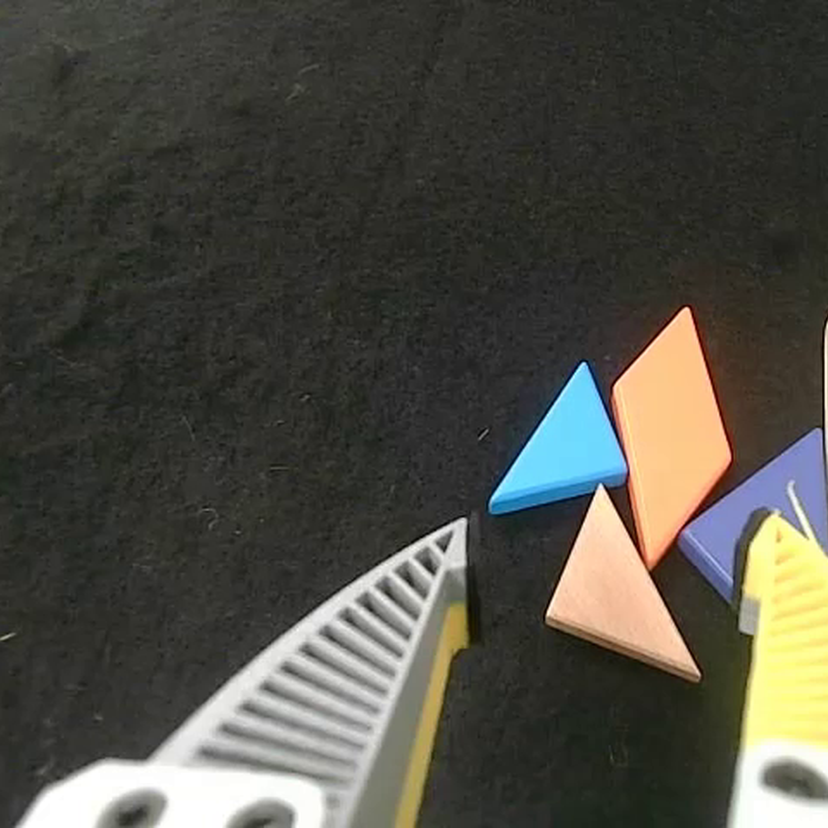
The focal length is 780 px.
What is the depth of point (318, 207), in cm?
23.7
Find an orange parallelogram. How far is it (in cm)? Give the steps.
Pixel: (671, 430)
Endpoints: (622, 446), (724, 427)
Apparent size = sqrt((724 - 622)^2 + (446 - 427)^2) = 104 px
True size ≈ 2.6 cm
Depth = focal length * true size / apparent size = 780 * 2.6 / 104 = 19.5 cm
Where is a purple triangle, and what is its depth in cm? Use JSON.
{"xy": [758, 489], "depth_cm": 18.5}
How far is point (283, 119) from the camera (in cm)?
25.6
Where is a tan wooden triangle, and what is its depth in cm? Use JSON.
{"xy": [616, 592], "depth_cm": 17.2}
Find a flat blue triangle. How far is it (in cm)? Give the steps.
Pixel: (566, 452)
Endpoints: (531, 433), (610, 486)
Apparent size = sqrt((610 - 531)^2 + (486 - 433)^2) = 95 px
True size ≈ 2.3 cm
Depth = focal length * true size / apparent size = 780 * 2.3 / 95 = 18.9 cm
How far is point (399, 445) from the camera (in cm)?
19.8
